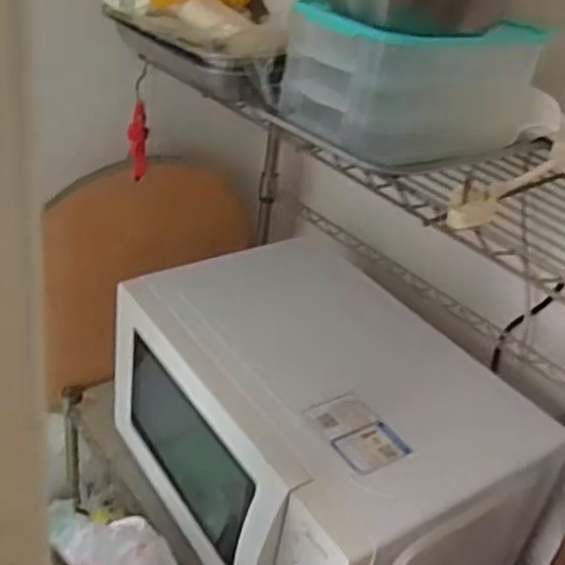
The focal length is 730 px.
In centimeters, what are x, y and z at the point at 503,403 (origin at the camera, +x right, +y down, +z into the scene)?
(22.3, 12.3, 75.6)

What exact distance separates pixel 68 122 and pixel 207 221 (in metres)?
0.31

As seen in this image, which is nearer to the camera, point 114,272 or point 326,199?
point 114,272

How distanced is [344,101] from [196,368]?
1.055 ft

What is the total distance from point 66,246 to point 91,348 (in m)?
0.18

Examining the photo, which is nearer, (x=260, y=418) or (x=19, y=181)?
(x=19, y=181)

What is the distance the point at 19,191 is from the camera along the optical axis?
0.24 metres

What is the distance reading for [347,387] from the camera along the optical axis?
2.503ft

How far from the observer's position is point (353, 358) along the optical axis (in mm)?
813

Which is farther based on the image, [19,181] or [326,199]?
[326,199]

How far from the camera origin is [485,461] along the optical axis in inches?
26.92

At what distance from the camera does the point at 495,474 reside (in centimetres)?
67.3

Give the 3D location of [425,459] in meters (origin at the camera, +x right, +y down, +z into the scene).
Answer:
(0.131, 0.164, 0.687)

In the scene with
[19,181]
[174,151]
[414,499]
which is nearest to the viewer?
[19,181]

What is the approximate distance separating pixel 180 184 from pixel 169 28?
1.351 feet

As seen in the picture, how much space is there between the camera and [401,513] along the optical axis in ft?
2.09

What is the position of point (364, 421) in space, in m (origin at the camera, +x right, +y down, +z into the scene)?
(0.079, 0.135, 0.720)

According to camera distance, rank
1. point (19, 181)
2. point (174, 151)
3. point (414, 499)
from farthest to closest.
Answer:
point (174, 151) → point (414, 499) → point (19, 181)

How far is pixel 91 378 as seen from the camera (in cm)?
112.8

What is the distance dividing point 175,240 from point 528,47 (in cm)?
61.7

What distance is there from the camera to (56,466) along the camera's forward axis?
1.12 meters

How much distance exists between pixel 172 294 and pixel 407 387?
302 mm

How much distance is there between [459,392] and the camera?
77.1 centimetres
